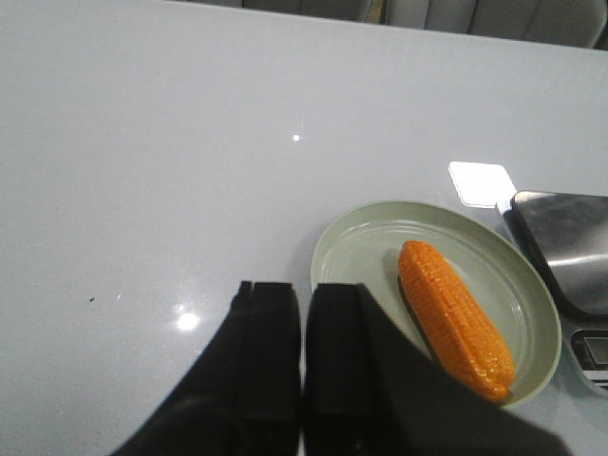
**Depth of point (272, 232) from the viewer in cm? Reply in plain English.**
Its depth is about 42.6 centimeters.

**Which is farther away in this picture, point (540, 403) or point (397, 239)? Reply in plain English.**
Point (397, 239) is the farther one.

**Report the depth value at point (192, 119). Measure in cm. Reply in plain English.**
That's 53.5 centimeters.

